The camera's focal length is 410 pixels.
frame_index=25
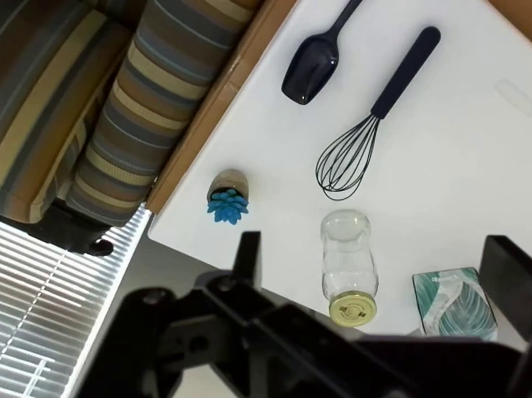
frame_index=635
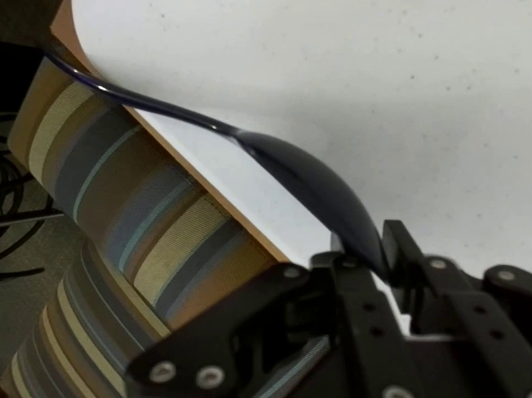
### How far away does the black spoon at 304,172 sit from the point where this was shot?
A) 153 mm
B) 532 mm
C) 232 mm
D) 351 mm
A

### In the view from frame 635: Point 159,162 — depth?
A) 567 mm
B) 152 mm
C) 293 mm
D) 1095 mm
C

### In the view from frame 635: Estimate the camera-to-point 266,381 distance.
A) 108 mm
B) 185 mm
A

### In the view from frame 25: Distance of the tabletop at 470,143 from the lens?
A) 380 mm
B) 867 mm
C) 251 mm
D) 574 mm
D

